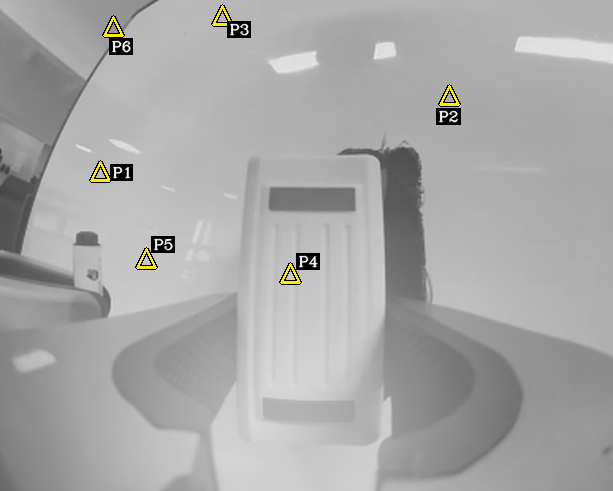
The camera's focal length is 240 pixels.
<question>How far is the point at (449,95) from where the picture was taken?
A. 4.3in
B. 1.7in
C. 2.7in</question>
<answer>A. 4.3in</answer>
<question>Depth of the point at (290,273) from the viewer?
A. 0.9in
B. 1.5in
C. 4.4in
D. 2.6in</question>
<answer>D. 2.6in</answer>
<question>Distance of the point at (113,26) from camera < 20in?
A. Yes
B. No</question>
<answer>B. No</answer>
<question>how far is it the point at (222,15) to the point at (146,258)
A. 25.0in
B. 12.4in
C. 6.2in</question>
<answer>B. 12.4in</answer>
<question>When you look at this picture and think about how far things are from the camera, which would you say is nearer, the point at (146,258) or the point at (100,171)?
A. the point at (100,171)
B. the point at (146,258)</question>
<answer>B. the point at (146,258)</answer>
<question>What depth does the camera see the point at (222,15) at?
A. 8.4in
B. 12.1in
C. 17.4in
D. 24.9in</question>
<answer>A. 8.4in</answer>
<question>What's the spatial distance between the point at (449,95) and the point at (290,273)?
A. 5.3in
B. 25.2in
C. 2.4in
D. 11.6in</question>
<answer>A. 5.3in</answer>
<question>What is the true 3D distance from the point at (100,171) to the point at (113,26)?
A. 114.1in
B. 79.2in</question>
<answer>B. 79.2in</answer>
